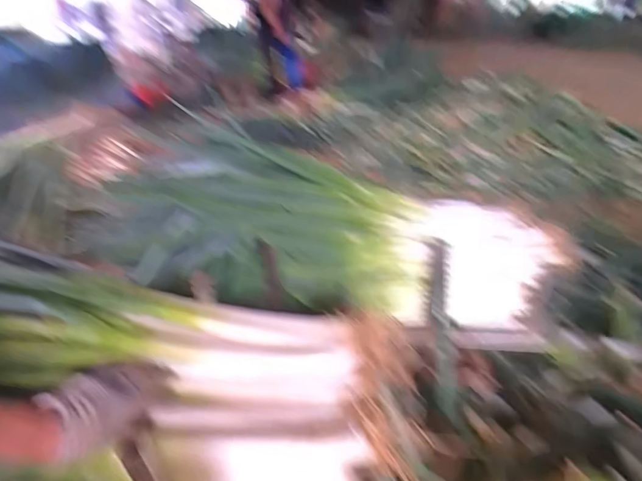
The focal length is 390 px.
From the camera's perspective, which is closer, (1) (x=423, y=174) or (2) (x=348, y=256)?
(2) (x=348, y=256)

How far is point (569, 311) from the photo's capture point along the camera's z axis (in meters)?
1.012

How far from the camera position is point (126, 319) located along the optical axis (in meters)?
0.555

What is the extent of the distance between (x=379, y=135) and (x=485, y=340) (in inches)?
56.97

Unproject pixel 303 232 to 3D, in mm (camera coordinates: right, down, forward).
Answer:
(-31, -14, 664)

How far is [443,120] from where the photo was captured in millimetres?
1754

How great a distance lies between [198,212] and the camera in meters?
0.625

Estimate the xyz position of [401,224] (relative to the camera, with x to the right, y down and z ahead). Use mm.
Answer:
(154, -31, 738)

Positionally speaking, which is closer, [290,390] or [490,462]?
[290,390]

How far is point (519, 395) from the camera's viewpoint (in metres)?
0.798

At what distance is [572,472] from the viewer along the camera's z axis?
524 mm

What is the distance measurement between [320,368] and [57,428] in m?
0.306

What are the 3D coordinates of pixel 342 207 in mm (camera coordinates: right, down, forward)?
(41, -62, 727)

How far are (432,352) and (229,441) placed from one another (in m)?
0.612

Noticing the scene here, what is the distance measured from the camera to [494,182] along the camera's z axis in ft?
5.393

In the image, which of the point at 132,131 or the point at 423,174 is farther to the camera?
the point at 423,174

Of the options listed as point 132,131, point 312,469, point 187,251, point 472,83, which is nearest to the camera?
point 312,469

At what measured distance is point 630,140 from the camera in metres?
1.482

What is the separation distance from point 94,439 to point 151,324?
0.190m

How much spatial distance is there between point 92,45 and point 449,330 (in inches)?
91.54

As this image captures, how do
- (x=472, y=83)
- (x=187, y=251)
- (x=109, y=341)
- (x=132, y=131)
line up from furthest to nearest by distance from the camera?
(x=472, y=83) > (x=132, y=131) > (x=187, y=251) > (x=109, y=341)

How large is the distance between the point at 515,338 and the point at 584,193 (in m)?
1.013

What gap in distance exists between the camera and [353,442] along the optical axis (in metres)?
0.442
